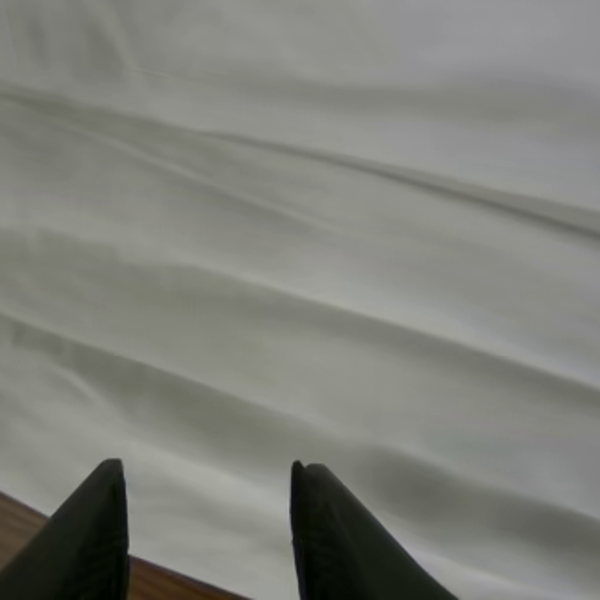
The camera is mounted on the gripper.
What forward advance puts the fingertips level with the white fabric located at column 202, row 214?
59 millimetres
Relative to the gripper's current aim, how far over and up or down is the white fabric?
Left by 5 millimetres and up by 27 millimetres
